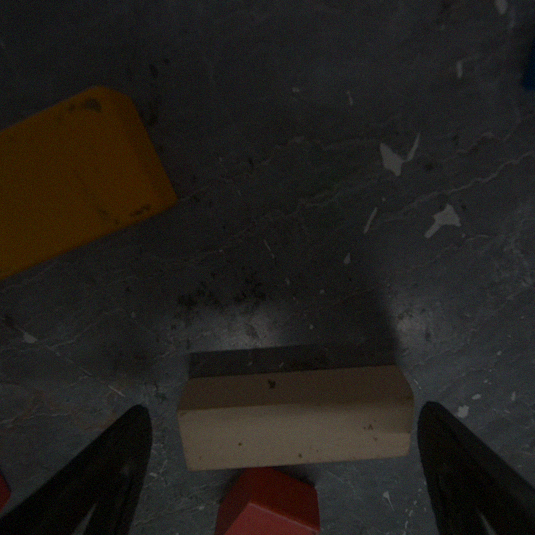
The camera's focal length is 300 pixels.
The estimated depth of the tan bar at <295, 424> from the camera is 9.6 centimeters.
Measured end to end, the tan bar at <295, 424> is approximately 7.5 centimeters.
